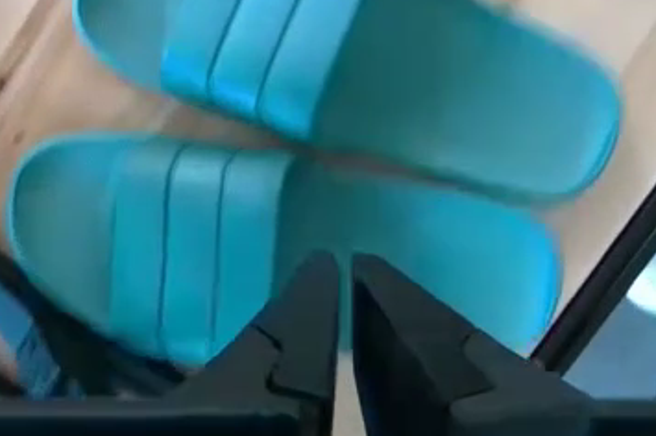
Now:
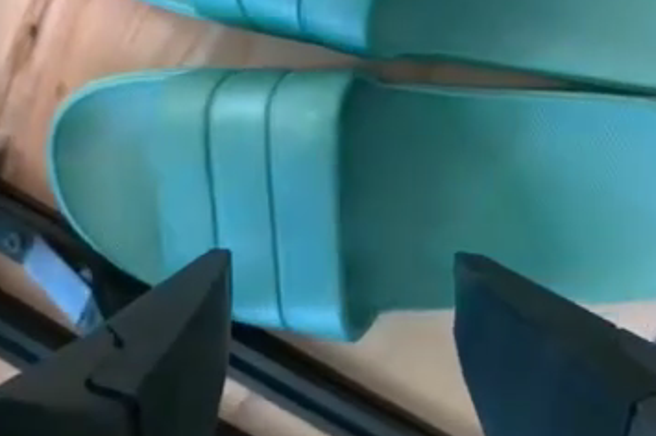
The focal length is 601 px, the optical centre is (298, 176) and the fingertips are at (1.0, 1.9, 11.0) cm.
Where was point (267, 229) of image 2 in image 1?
[210, 279]
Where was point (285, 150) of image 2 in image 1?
[234, 214]
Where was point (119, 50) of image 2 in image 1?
[82, 110]
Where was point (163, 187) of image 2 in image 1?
[120, 235]
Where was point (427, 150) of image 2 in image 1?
[342, 223]
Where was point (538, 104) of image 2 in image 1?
[427, 195]
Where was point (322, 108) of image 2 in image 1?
[268, 183]
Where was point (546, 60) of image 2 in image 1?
[435, 160]
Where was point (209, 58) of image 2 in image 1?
[164, 127]
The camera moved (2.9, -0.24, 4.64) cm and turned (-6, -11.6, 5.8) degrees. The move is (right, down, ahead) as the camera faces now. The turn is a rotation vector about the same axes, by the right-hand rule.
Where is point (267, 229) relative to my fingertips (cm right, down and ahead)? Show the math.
Same point in image 1: (210, 279)
Lens distortion: small
Corrected for the turn = (210, 279) rotated by (6, 11.6, -5.8) degrees = (340, 217)
Parallax in x = 340 − 267 = 73 px
Pixels from centre = 340 − 298 = 42 px
Depth = (focal length × move right − pixels from centre × move ahead) ÷ parallax = (601 × 2.9 − 42 × 4.64) ÷ 73 = (1742.9 − 194.88) ÷ 73 = 1548.02 ÷ 73 = 21.2 cm
Right of the camera = (x − centre x) × depth ÷ focal length = (267 − 298) × 21.2 ÷ 601 = -1.1 cm
Down from the camera = (y − centre y) × depth ÷ focal length = (229 − 176) × 21.2 ÷ 601 = 1.9 cm
Offset = (right, down, depth) − fingertips = (-1.1, 1.9, 21.2) − (1.0, 1.9, 11.0) = (-2.1, 0.0, 10.2) cm
Between the fingers? no
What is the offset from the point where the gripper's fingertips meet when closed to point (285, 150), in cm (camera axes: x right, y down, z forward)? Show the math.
Same point in image 1: (234, 214)
Lens distortion: small
Corrected for the turn = (234, 214) rotated by (6, 11.6, -5.8) degrees = (357, 151)
Parallax in x = 357 − 285 = 72 px
Pixels from centre = 357 − 298 = 59 px
Depth = (focal length × move right − pixels from centre × move ahead) ÷ parallax = (601 × 2.9 − 59 × 4.64) ÷ 72 = (1742.9 − 273.76) ÷ 72 = 1469.14 ÷ 72 = 20.4 cm
Right of the camera = (x − centre x) × depth ÷ focal length = (285 − 298) × 20.4 ÷ 601 = -0.4 cm
Down from the camera = (y − centre y) × depth ÷ focal length = (150 − 176) × 20.4 ÷ 601 = -0.9 cm
Offset = (right, down, depth) − fingertips = (-0.4, -0.9, 20.4) − (1.0, 1.9, 11.0) = (-1.4, -2.8, 9.4) cm
Between the fingers? no
